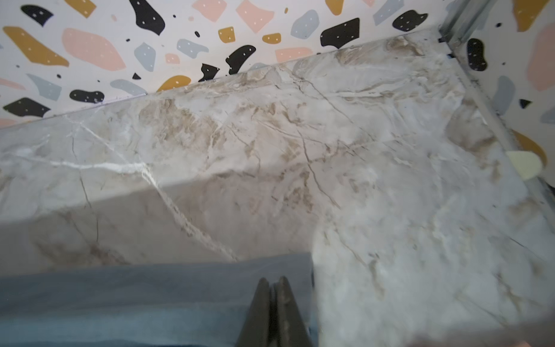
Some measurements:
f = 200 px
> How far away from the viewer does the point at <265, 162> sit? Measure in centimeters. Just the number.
24.0
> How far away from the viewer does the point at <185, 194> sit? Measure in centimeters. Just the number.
23.7
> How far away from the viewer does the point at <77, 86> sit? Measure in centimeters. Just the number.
29.4
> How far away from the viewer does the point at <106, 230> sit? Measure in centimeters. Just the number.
23.2
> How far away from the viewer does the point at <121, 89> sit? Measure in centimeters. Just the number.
31.1
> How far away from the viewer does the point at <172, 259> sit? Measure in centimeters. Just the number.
21.4
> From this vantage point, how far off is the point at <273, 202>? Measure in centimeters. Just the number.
22.3
